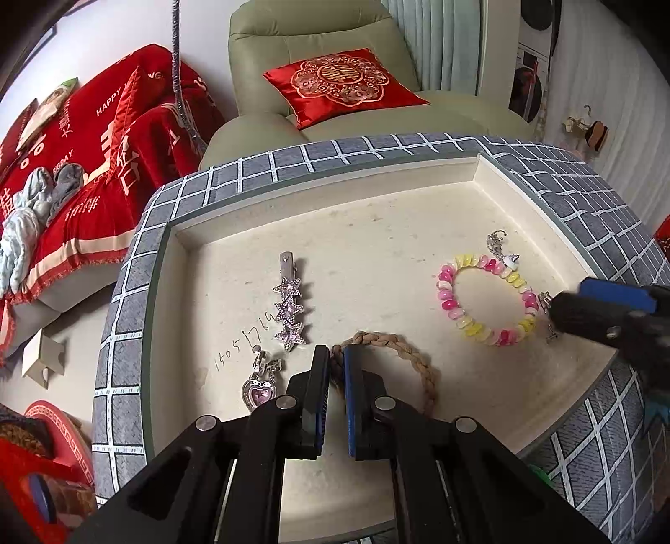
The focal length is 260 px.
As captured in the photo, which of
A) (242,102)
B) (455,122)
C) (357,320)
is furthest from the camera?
(242,102)

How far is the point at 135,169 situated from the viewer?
48.1 cm

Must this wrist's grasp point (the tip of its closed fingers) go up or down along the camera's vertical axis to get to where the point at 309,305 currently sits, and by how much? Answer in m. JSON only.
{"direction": "up", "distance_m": 0.024}

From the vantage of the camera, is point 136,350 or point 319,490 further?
point 136,350

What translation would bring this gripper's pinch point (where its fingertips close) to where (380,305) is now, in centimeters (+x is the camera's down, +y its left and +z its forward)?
(-2.4, -2.5, 1.9)

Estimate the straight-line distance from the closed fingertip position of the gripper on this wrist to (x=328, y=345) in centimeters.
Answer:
0.9

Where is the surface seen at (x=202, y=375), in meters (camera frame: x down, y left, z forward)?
(0.053, 0.080, 0.130)

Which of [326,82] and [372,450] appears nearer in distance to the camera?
[372,450]

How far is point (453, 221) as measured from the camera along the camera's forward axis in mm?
190

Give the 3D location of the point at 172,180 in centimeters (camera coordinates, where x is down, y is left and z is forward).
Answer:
(-29.4, 45.9, 56.5)

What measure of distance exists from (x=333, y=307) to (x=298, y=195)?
9.7 cm

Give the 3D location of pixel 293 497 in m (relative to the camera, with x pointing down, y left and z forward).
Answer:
(0.101, 0.021, 0.092)

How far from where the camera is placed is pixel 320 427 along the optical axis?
7.3cm

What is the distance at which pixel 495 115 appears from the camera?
57.5 centimetres

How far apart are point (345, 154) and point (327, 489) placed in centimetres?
30.5

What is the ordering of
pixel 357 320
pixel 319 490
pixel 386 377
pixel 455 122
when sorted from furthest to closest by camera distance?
pixel 455 122
pixel 357 320
pixel 386 377
pixel 319 490

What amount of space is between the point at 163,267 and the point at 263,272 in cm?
7.5

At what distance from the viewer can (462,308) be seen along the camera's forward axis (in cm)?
14.2

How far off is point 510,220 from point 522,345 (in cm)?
12.4

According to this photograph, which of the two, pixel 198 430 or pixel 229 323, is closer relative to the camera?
pixel 198 430

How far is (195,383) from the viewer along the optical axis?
0.127m

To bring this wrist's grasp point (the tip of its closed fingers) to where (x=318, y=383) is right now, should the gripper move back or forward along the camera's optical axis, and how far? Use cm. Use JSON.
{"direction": "back", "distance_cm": 3.9}

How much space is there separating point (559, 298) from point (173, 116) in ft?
2.764

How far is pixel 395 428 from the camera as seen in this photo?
0.068m

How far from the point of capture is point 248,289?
16.4 cm

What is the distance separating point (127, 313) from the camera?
159mm

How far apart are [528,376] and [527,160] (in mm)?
325
